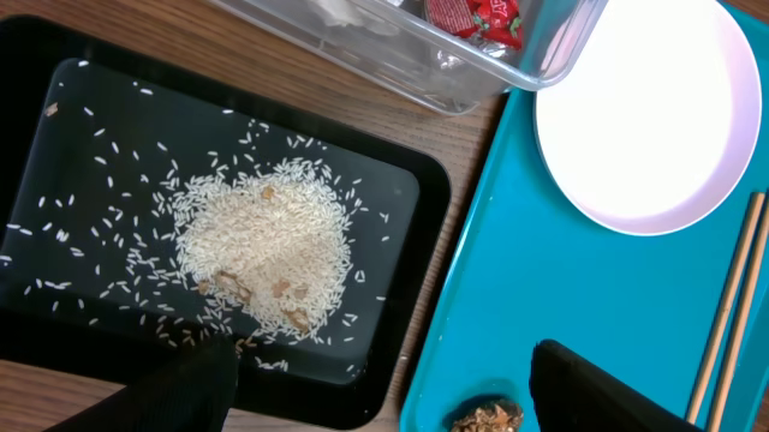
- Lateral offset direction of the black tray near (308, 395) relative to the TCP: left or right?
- left
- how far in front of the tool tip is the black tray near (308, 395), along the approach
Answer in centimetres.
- around 11.9 cm
